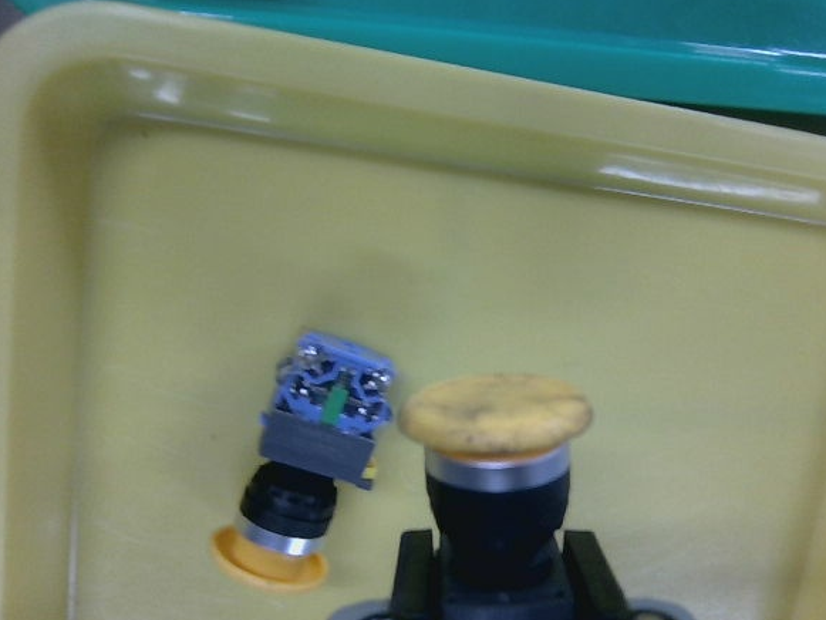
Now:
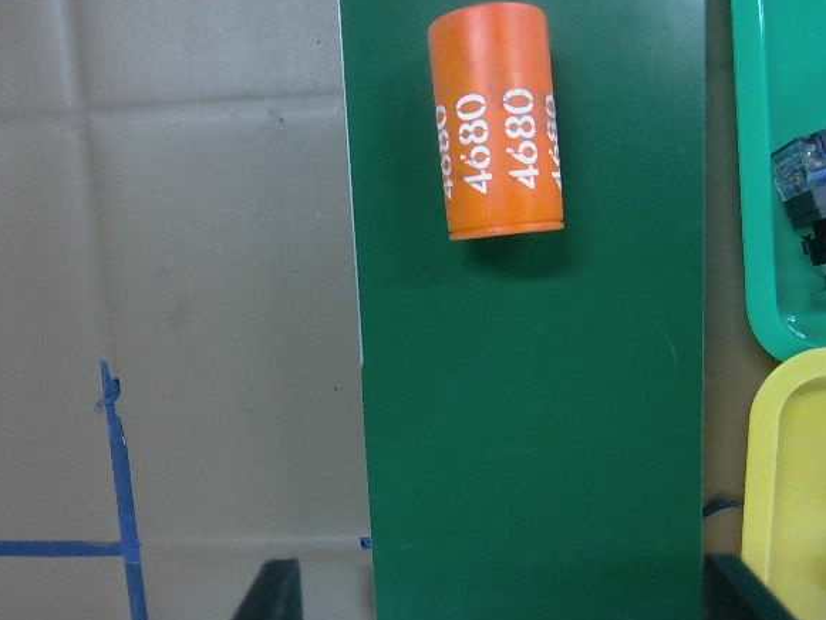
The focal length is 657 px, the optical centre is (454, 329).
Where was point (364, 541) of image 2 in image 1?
out of view
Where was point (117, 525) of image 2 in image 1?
out of view
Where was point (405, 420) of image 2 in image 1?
out of view
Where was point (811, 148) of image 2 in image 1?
out of view
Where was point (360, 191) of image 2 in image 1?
out of view
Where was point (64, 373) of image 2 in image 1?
out of view
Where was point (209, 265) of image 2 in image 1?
out of view
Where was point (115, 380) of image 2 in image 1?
out of view
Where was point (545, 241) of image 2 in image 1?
out of view
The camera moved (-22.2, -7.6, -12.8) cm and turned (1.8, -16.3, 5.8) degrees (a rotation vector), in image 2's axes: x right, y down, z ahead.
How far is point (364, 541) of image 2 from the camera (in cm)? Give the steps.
Match in image 1: out of view, so can't triangulate
Depth by eye ≈ 37.9 cm
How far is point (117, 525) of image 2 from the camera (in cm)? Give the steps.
Match in image 1: out of view, so can't triangulate
Depth by eye ≈ 38.7 cm
